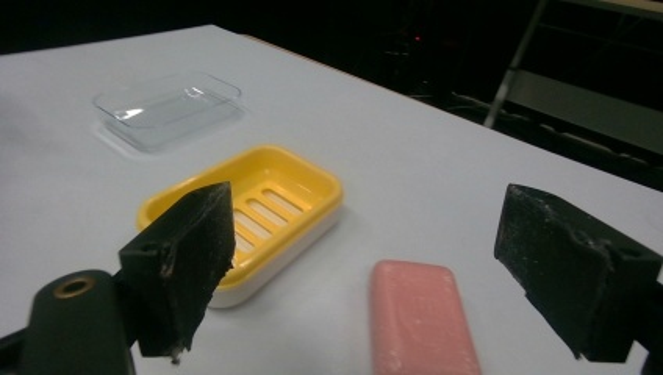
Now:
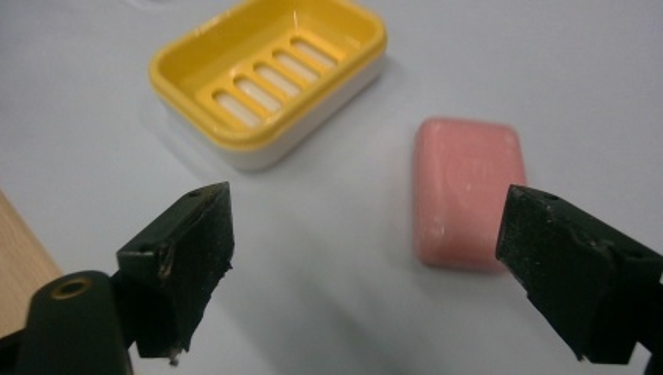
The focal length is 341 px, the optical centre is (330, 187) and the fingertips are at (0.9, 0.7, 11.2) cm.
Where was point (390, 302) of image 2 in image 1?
out of view
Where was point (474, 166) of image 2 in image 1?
[421, 302]
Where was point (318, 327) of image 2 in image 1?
out of view
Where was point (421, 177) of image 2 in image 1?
[376, 313]
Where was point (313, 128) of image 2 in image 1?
[281, 268]
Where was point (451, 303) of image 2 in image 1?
out of view
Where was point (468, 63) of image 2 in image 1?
[409, 212]
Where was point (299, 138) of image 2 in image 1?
[269, 277]
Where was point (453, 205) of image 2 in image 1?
[406, 338]
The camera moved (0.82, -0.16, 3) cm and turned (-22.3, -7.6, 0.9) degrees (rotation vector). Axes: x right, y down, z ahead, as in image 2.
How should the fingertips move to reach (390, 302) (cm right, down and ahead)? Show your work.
Match in image 1: out of view, so can't triangulate
Estimated depth ≈ 16.4 cm
Right of the camera = (x - centre x) × depth / focal length = (390 - 330) × 16.4 / 341 = 2.9 cm
Down from the camera = (y - centre y) × depth / focal length = (302 - 187) × 16.4 / 341 = 5.5 cm
Offset = (right, down, depth) - fingertips = (2.9, 5.5, 16.4) - (0.9, 0.7, 11.2) = (2.0, 4.8, 5.2) cm
Between the fingers? no
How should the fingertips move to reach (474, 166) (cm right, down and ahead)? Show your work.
Match in image 1: (421, 302)
Lens distortion: small
With the camera's turn undone = (421, 302) rotated by (22.3, 7.6, -0.9) degrees = (467, 165)
Shift in x = 467 - 474 = -7 px, too small to triangulate
Estimated depth ≈ 16.7 cm
Right of the camera = (x - centre x) × depth / focal length = (474 - 330) × 16.7 / 341 = 7.1 cm
Down from the camera = (y - centre y) × depth / focal length = (166 - 187) × 16.7 / 341 = -1.0 cm
Offset = (right, down, depth) - fingertips = (7.1, -1.0, 16.7) - (0.9, 0.7, 11.2) = (6.2, -1.7, 5.5) cm
Between the fingers? no
